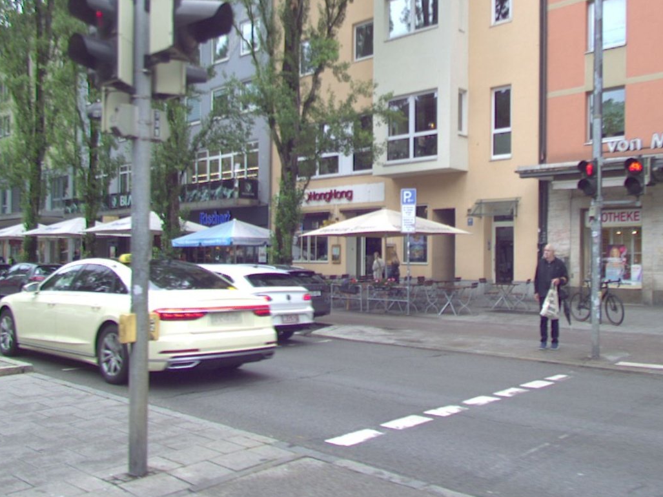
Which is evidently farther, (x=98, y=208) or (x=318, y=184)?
(x=98, y=208)

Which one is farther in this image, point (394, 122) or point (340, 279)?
point (340, 279)

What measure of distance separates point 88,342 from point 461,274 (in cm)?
1734

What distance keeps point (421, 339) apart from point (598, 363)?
152 inches

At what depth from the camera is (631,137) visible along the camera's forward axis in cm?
1919

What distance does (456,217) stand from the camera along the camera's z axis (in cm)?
2579

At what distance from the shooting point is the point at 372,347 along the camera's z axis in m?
11.7

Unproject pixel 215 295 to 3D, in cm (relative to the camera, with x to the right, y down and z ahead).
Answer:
(-125, 50, 707)

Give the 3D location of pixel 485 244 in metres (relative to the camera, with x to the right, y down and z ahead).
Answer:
(5.54, -0.15, 22.97)

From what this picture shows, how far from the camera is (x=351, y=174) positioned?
1084 inches

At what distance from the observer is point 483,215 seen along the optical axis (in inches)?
866

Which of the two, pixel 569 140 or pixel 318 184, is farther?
pixel 318 184

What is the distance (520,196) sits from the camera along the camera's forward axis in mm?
21903

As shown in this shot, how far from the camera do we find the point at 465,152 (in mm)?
23363

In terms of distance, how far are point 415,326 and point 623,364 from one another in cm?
614

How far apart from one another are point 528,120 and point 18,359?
1761 cm

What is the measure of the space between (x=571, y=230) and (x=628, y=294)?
264cm

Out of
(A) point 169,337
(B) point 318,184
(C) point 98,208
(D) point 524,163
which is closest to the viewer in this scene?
(A) point 169,337

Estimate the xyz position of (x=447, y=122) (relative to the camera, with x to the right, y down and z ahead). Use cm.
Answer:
(411, -433, 2267)

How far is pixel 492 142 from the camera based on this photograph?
2285cm

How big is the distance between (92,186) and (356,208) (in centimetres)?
1342

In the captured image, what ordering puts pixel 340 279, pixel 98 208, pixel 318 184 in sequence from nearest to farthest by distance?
1. pixel 340 279
2. pixel 318 184
3. pixel 98 208

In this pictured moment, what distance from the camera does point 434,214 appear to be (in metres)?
24.7
